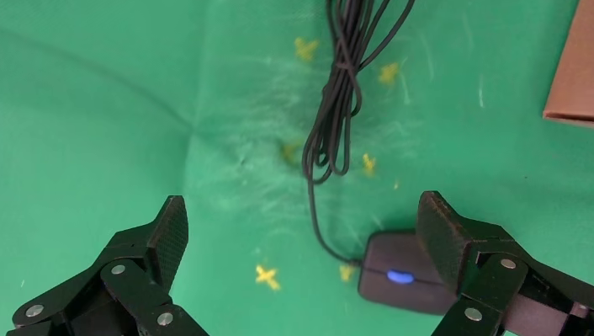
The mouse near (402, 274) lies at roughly 0.271m from the camera.
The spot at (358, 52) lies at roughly 0.227m from the camera.
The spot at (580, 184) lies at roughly 0.305m from the camera.
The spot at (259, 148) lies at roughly 0.235m from the camera.
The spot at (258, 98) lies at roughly 0.228m from the camera.
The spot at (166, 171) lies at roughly 0.223m from the camera.
